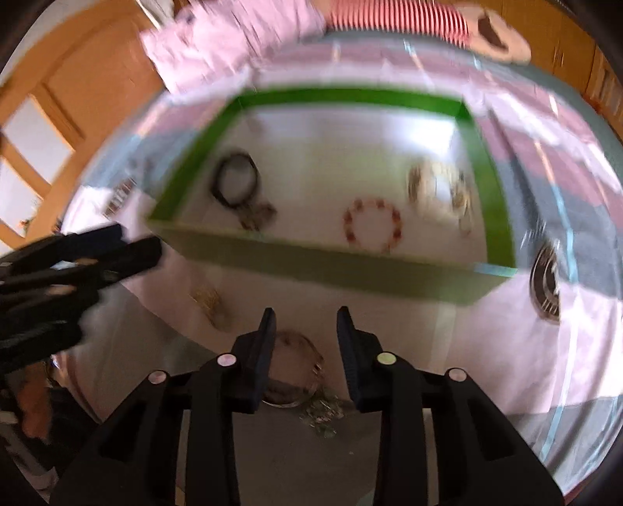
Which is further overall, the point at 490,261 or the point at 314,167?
the point at 314,167

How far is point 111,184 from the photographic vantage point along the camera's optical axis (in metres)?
0.352

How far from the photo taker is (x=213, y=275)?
21.6 centimetres

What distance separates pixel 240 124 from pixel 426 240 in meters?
0.263

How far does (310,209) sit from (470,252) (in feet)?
0.510

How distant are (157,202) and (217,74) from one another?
1.771 feet

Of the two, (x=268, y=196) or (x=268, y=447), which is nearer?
(x=268, y=447)

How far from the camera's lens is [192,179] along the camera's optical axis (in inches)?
8.59

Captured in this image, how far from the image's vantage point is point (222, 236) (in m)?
0.147

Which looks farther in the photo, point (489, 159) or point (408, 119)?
point (408, 119)

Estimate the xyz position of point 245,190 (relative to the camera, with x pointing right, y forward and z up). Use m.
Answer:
(-0.070, 0.256, 0.072)

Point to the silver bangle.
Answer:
[296,366]

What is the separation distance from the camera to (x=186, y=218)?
8.73 inches

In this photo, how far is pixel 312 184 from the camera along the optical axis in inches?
9.58

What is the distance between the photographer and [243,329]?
18.9 cm

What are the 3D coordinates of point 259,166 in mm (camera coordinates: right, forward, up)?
(-58, 271, 106)

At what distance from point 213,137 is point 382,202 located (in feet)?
0.647

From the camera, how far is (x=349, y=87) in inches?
8.39
